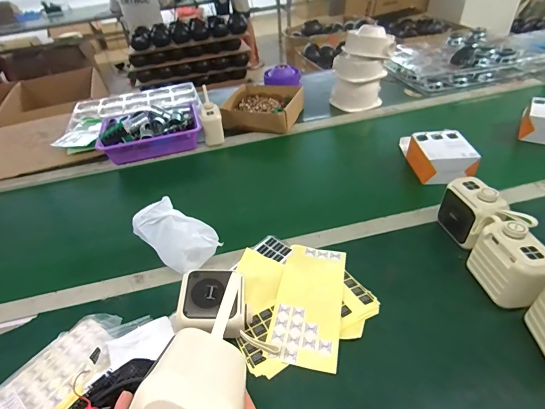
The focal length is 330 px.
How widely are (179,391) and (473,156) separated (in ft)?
2.339

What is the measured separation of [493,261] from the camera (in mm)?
478

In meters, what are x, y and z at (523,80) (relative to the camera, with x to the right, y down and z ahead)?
(0.787, -0.393, 1.109)

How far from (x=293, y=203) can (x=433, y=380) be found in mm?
622

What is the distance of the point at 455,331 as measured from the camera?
1.507 feet

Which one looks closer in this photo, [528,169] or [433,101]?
[528,169]

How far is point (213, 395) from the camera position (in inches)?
6.19

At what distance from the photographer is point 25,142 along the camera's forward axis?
3.298ft

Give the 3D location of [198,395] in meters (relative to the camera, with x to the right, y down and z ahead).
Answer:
(-0.035, 0.090, 0.153)

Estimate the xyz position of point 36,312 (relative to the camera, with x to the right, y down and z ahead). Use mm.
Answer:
(-391, 178, 512)

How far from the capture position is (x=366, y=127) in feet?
3.649

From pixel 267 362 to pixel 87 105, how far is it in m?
1.186

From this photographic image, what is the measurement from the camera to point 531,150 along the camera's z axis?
2.800 ft

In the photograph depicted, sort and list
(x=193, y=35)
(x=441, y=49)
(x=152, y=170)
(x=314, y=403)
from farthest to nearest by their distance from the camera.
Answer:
(x=193, y=35), (x=441, y=49), (x=152, y=170), (x=314, y=403)

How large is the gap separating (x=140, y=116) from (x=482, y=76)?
107.1 cm

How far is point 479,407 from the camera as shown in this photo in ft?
1.271

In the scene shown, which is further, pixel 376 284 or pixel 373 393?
pixel 376 284

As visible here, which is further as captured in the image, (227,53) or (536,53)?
(227,53)

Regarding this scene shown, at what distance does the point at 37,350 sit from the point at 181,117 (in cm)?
65.6

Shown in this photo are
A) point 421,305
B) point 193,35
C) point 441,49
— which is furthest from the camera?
point 193,35

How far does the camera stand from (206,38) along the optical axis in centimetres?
233.0

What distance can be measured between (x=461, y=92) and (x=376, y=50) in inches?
13.35

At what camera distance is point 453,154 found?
68.4 centimetres
